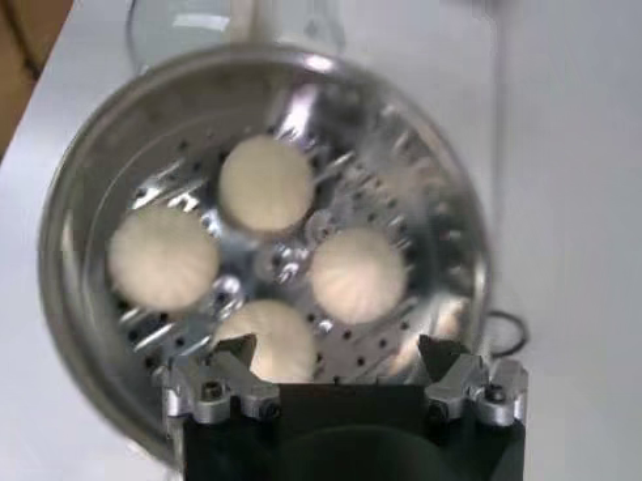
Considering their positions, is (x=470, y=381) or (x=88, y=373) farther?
(x=88, y=373)

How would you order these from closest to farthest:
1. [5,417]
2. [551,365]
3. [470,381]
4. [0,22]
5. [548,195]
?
[470,381]
[5,417]
[551,365]
[548,195]
[0,22]

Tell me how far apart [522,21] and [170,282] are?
70.0 centimetres

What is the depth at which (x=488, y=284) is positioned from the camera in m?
0.306

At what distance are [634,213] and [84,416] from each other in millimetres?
787

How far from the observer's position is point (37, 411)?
0.402 m

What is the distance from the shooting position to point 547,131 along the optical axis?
2.179ft

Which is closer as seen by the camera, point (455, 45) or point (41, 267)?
point (41, 267)

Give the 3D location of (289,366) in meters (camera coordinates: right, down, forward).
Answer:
(-0.021, 0.083, 0.280)

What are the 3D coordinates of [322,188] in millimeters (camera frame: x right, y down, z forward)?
(1, -45, 377)

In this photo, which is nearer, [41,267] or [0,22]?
[41,267]

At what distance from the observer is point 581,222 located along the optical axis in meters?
0.632

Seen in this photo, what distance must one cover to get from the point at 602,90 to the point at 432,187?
20.01 inches

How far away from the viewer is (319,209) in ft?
1.213

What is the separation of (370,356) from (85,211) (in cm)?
24.0

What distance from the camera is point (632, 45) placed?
70.4 cm

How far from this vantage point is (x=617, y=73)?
679mm

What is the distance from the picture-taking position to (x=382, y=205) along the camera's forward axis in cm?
38.6

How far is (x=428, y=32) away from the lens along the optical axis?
0.675 meters

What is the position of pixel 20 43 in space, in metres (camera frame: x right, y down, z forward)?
(-0.821, -0.536, 1.155)

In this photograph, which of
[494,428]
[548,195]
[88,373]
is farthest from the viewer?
[548,195]

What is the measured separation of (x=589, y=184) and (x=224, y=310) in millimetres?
601

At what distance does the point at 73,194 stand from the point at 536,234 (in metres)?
0.571
